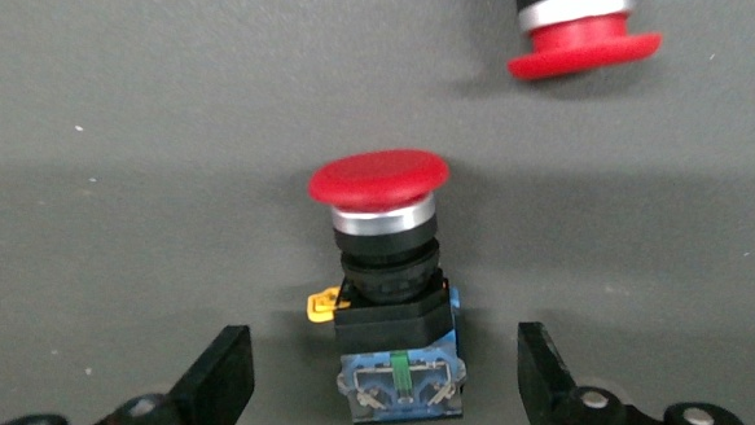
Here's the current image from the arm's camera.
Q1. Measure the gap from the fingertips to the red-capped button @ [386, 296]. I need it in centimetres.
A1. 3.5

